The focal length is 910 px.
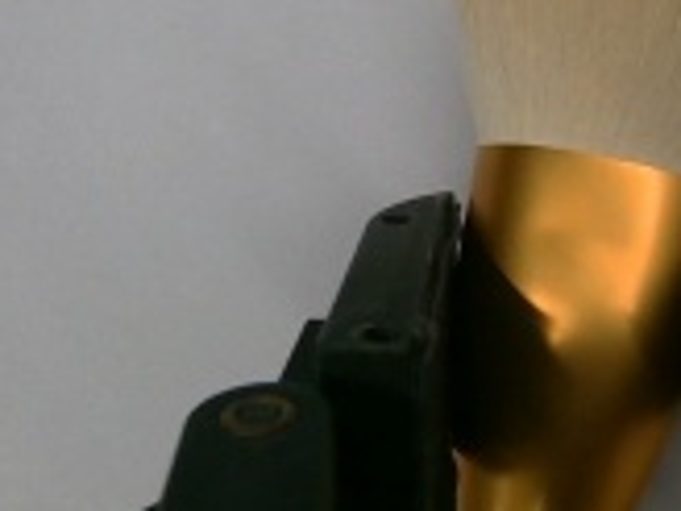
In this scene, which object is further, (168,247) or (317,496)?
(168,247)

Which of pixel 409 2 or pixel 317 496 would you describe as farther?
pixel 409 2

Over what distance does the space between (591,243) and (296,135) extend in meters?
0.055

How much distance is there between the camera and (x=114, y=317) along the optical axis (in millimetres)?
125

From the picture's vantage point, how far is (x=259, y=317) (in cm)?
12.0

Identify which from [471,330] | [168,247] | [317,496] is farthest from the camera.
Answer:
[168,247]

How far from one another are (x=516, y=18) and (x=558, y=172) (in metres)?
0.014

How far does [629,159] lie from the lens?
0.245 ft

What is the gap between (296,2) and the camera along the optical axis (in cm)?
12.4

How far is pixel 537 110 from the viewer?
78 millimetres

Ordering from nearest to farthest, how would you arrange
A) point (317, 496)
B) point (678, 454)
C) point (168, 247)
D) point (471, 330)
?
1. point (317, 496)
2. point (471, 330)
3. point (678, 454)
4. point (168, 247)

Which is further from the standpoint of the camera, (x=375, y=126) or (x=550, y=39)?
(x=375, y=126)

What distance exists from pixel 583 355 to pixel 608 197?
0.014 metres

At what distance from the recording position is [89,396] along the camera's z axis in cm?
12.5

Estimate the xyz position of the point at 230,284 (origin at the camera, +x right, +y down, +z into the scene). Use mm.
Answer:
(-14, 4, 121)

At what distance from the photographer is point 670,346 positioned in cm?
7.7

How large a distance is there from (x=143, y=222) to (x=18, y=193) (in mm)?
19

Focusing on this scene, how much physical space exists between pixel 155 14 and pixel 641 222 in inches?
3.18

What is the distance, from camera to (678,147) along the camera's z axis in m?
0.073

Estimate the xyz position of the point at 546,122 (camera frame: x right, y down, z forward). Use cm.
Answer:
(1.8, -1.2, 7.7)

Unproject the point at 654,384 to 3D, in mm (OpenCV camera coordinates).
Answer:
(28, 11, 77)

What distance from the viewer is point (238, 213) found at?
4.82 inches
